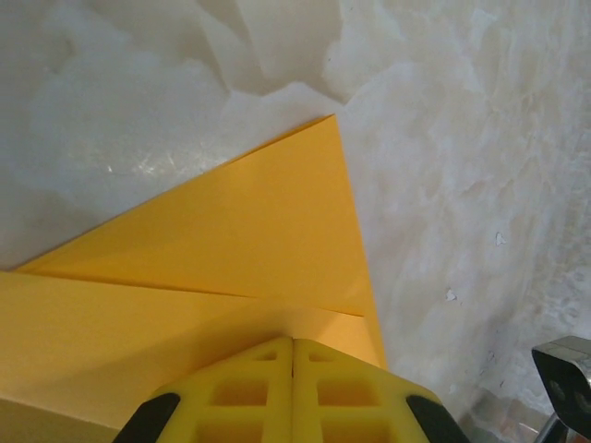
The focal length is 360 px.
[request] Between the spot at pixel (x=389, y=359) and the spot at pixel (x=234, y=125), which is at greater depth?
[reply] The spot at pixel (x=389, y=359)
[request] Taking depth into account, what's the distance between the spot at pixel (x=311, y=100) and the spot at pixel (x=471, y=191)? (in mm) Roughly is fine. Write numbers in words.
[reply] Ninety-nine millimetres
[request] Estimate depth: the spot at pixel (x=471, y=191). (in mm) Roughly is fine. Write numbers in words.
[reply] One hundred fifty-three millimetres
